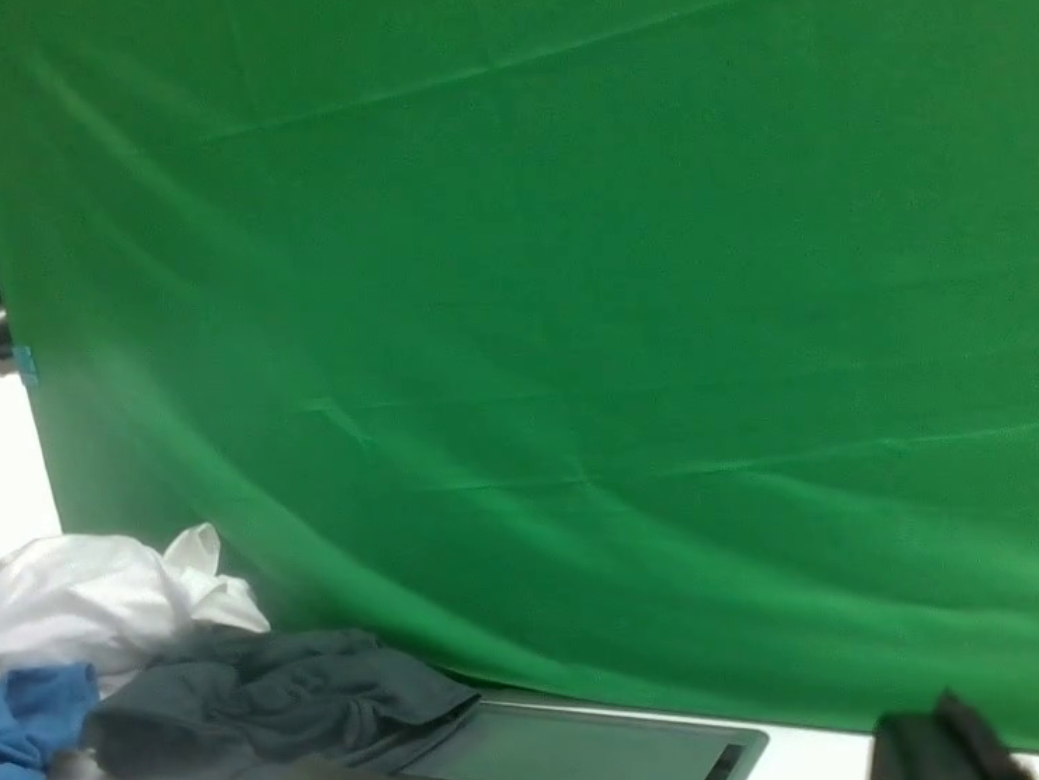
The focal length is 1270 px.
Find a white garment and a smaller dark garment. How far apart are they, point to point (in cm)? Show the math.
White garment: pixel (83, 599), depth ≈ 91.3 cm
Smaller dark garment: pixel (246, 702), depth ≈ 86.6 cm
Gap across the image ≈ 14.3 cm
Depth gap = 91.3 - 86.6 = 4.7 cm
Straight-line distance = √(gap across the image² + depth gap²) = √(14.3² + 4.7²) = 15.1 cm
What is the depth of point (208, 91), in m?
0.873
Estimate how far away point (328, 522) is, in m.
0.940
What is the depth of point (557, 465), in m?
0.826
